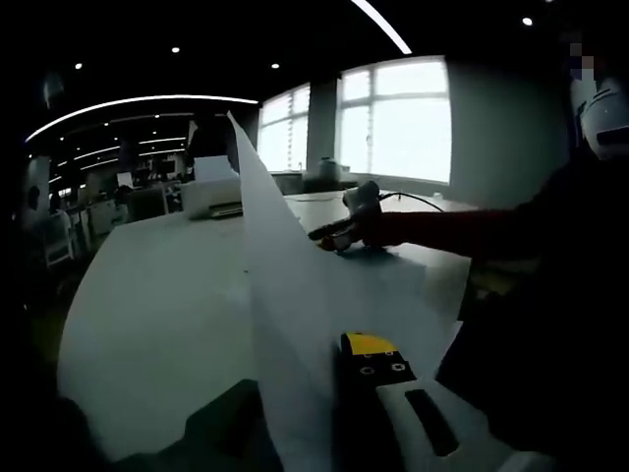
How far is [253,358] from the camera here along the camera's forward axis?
166 mm

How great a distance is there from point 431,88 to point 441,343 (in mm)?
2904

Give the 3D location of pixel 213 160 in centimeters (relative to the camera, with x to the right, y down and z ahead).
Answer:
(-64.3, -41.5, 94.6)

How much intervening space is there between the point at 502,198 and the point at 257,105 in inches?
204.41

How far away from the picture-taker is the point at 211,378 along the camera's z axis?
131mm

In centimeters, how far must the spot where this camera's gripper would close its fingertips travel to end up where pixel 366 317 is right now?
13.1

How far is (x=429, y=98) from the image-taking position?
78.16 inches

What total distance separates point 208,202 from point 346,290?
0.721 meters

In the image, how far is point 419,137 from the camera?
2243 millimetres

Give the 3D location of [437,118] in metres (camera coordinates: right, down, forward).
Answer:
(1.311, -1.458, 2.011)

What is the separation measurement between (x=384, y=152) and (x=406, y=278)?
104.34 inches

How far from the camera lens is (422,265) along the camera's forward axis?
14.92 inches

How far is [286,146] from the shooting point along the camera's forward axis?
3737 millimetres

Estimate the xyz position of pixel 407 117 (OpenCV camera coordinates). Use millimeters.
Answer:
(993, -1560, 2265)

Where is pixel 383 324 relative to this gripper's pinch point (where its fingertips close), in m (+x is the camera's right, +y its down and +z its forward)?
(0.064, 0.053, 0.099)

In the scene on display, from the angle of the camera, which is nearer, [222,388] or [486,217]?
[222,388]

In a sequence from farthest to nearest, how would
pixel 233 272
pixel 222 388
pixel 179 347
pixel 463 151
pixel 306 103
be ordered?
pixel 306 103 > pixel 463 151 > pixel 233 272 > pixel 179 347 > pixel 222 388

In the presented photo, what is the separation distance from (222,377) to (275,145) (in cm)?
443.4

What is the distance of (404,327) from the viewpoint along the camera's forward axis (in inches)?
8.50

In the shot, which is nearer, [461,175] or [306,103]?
[461,175]

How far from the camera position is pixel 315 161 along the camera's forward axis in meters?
3.293

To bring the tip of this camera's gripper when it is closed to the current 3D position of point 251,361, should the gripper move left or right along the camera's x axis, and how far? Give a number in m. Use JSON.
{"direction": "left", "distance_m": 0.074}

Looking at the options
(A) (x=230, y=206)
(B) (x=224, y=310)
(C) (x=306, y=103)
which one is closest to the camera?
(B) (x=224, y=310)

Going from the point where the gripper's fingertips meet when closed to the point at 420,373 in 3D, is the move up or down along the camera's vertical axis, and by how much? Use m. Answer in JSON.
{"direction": "down", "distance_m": 0.076}

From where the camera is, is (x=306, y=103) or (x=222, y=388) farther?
(x=306, y=103)

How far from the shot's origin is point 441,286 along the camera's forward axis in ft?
0.983

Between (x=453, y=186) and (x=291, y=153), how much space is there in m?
2.893
